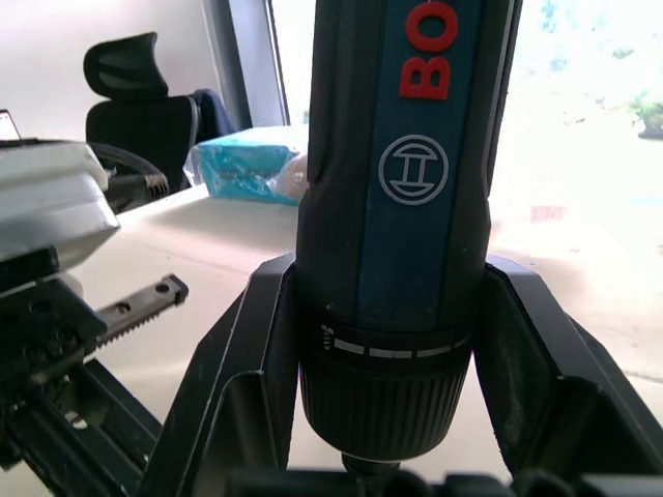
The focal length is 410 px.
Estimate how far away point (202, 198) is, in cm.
61.8
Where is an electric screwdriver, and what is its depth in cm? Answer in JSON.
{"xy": [408, 90], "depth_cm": 6.4}
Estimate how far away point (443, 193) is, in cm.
6.8
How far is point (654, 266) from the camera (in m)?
0.30
